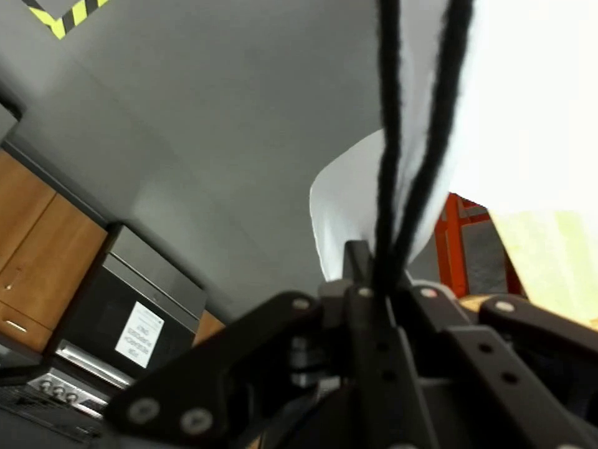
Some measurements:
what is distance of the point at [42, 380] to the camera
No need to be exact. It's about 216 centimetres away.
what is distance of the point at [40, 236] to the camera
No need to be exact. It's about 232 centimetres away.
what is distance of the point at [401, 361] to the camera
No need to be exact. It's about 9 centimetres away.
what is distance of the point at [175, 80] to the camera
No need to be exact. It's about 185 centimetres away.
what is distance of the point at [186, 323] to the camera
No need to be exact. It's about 298 centimetres away.
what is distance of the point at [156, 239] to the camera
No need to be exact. It's about 278 centimetres away.
